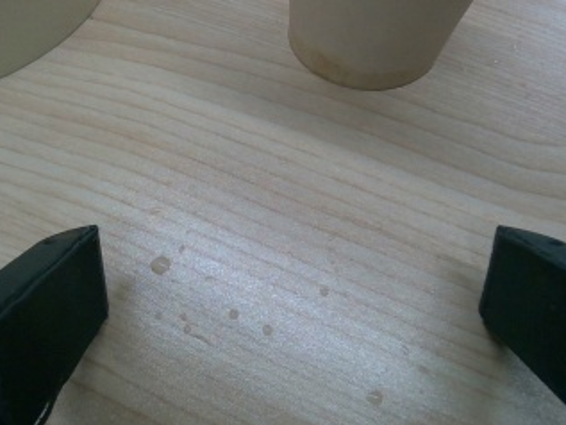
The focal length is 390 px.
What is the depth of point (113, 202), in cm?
11.2
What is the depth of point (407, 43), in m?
0.113
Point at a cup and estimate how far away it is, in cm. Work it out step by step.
Position in the image: (368, 43)
Edge pixels: (291, 44), (443, 44)
Size in pixels = 443 − 291 = 152 px
Actual size ≈ 4.8 cm
Distance = focal length × actual size ÷ size in pixels = 390 × 4.8 ÷ 152 = 12.3 cm
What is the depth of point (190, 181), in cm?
11.5
